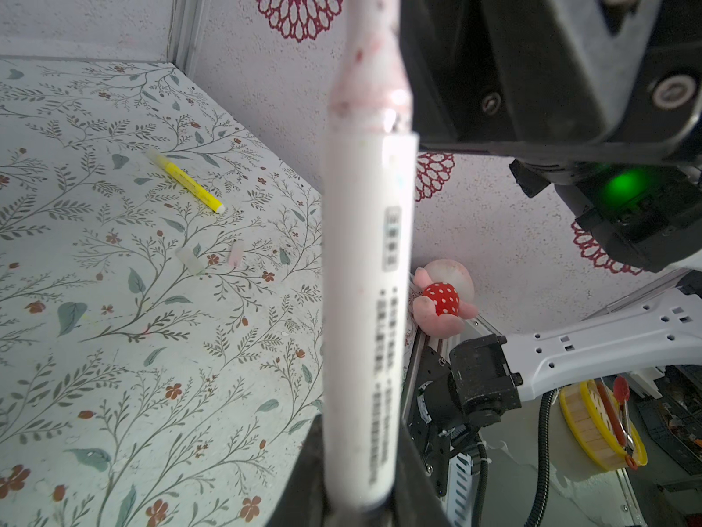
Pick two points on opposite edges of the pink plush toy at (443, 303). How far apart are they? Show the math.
Physical size ≈ 15.4 cm
Edges: (437, 260), (449, 337)
Apparent size = sqrt((449 - 437)^2 + (337 - 260)^2) = 78 px
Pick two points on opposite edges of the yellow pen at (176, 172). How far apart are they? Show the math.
Physical size ≈ 14.0 cm
Edges: (147, 149), (224, 211)
Apparent size = sqrt((224 - 147)^2 + (211 - 149)^2) = 99 px
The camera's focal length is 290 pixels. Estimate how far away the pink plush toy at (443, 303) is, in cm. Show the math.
Depth = focal length * physical size / apparent size = 290 * 15.4 / 78 = 57.3 cm
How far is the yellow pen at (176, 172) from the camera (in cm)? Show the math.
Depth = focal length * physical size / apparent size = 290 * 14.0 / 99 = 41.0 cm
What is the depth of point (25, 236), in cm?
29.3
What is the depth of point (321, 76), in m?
0.586
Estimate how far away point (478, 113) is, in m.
0.092
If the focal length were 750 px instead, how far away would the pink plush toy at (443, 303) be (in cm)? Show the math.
Depth = focal length * physical size / apparent size = 750 * 15.4 / 78 = 148.1 cm
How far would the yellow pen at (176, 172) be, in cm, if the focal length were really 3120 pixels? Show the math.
Depth = focal length * physical size / apparent size = 3120 * 14.0 / 99 = 441.2 cm
